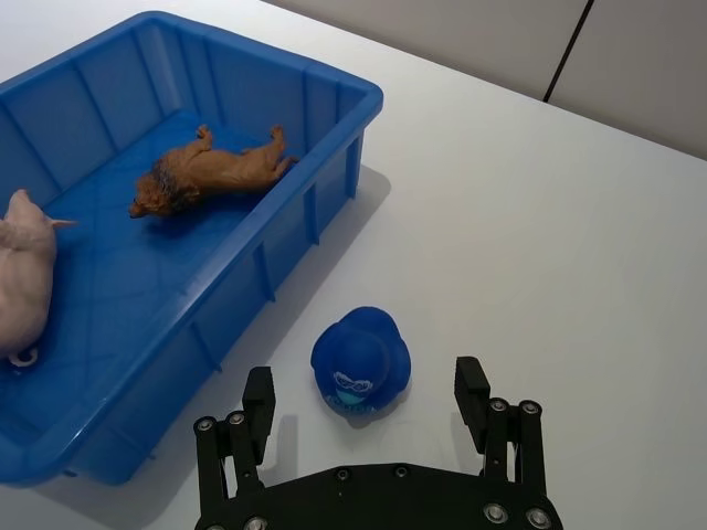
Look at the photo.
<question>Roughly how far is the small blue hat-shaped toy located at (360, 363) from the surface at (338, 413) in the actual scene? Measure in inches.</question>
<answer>1.6 in</answer>
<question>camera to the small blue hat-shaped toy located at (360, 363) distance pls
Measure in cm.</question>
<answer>18.2 cm</answer>
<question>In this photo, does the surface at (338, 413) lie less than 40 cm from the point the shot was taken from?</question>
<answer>yes</answer>
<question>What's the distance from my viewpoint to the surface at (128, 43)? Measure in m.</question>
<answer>0.274 m</answer>
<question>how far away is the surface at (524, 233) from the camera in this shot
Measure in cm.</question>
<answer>28.2 cm</answer>
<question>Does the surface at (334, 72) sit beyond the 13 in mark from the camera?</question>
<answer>no</answer>
